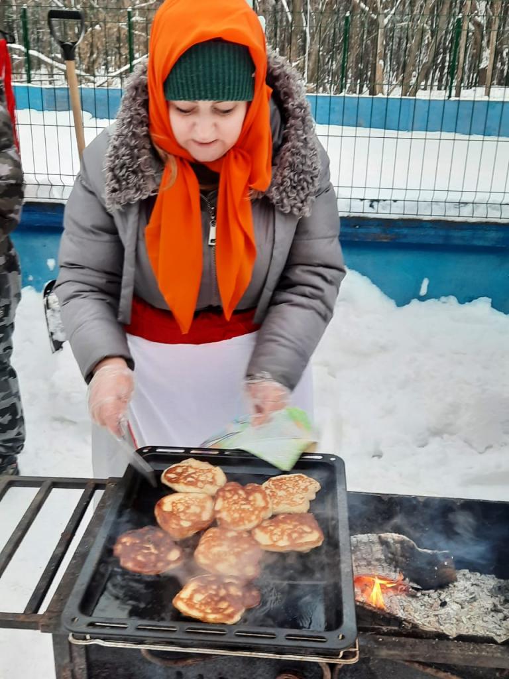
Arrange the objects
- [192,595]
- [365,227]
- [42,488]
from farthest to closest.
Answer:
[365,227] > [42,488] > [192,595]

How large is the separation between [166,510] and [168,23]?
119cm

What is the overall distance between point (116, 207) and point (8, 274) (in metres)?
1.24

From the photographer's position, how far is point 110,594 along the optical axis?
1331 mm

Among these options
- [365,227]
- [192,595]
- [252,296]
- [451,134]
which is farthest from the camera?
[451,134]

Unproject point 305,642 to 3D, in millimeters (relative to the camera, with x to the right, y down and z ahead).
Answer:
(92, 549, 1156)

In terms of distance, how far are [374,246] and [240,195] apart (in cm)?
300

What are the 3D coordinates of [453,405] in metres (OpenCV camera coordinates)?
(1.22, 0.41, 3.93)

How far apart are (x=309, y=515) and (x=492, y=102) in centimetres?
471

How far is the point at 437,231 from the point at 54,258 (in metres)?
2.82

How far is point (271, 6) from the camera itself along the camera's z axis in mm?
5496

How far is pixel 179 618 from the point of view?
128 centimetres

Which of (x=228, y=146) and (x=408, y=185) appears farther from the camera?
(x=408, y=185)

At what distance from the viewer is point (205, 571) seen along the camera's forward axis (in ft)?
4.71

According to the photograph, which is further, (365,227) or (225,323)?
(365,227)

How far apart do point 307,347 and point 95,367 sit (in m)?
0.64

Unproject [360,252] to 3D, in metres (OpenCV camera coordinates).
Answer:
(0.77, -0.63, 4.67)

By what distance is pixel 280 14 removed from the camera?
506cm

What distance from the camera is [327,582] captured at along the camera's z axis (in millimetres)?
1364

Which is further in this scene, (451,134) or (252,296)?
(451,134)

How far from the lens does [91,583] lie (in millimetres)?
1336

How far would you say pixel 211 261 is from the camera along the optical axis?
1.92 meters

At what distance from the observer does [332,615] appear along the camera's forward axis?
4.15ft
